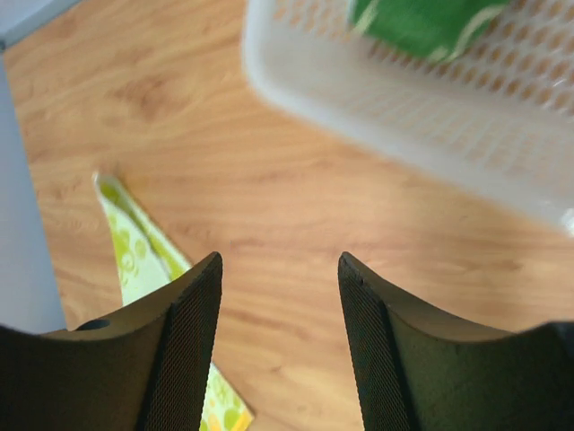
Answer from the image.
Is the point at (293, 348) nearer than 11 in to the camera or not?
no
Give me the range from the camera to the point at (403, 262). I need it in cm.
approximately 30.8 cm
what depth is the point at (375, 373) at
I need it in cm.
approximately 9.3 cm
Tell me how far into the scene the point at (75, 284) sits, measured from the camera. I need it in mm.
approximately 702 mm
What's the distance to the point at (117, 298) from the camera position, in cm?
approximately 61.4 cm
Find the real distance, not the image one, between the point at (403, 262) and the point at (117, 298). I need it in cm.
approximately 51.5 cm
